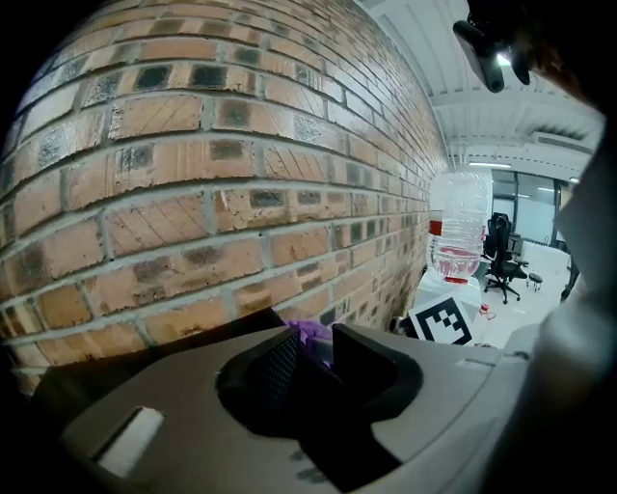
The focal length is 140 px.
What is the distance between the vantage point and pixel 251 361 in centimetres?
5.5

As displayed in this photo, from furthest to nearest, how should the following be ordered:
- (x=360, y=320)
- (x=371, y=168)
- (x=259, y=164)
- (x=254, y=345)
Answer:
(x=360, y=320) → (x=371, y=168) → (x=259, y=164) → (x=254, y=345)

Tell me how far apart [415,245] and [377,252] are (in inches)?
18.08

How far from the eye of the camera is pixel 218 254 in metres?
0.153

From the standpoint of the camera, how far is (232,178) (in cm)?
14.7

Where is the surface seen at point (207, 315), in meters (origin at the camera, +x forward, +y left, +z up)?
(0.152, 0.135, -0.088)

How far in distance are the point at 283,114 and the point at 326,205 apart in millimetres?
159

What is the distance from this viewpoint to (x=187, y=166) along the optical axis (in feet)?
0.372

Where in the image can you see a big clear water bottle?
[461, 227]

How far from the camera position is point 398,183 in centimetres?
43.2

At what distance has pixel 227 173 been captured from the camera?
0.142 meters

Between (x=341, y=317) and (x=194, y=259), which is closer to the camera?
(x=194, y=259)

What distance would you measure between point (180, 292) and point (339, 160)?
0.319 metres

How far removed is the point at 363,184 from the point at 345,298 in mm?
271

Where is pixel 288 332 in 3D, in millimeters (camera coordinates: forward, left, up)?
(91, 17, -59)

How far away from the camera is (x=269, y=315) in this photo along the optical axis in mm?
171

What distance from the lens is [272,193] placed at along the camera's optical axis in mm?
182
